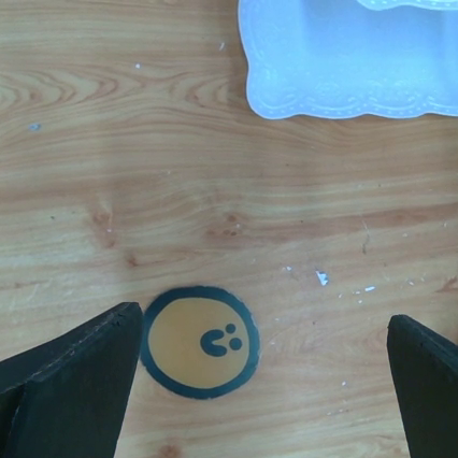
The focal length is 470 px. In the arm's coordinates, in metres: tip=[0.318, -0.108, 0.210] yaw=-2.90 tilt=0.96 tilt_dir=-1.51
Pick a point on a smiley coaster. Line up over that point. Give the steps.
Smiley coaster: pixel (199, 349)
Where the gripper would land: (199, 302)
Gap right in the picture ≈ 0.002 m
Gap up in the picture ≈ -0.034 m
Picture right, in the arm's axes = (cos(yaw), sin(yaw)) = (cos(-2.90), sin(-2.90)) = (-0.971, -0.239)
Picture up, in the arm's axes = (-sin(yaw), cos(yaw)) = (0.239, -0.971)
Move = gap right * picture right + gap up * picture up = 0.002 * (-0.971, -0.239) + (-0.034) * (0.239, -0.971) = (-0.010, 0.033) m
Target = tip + move = (0.318, -0.108) + (-0.010, 0.033) = (0.308, -0.075) m
Length of the move = sqrt((-0.010)^2 + 0.033^2) = 0.034 m
Already lined up (within 0.02 m)? 0.034 >= 0.02, so no
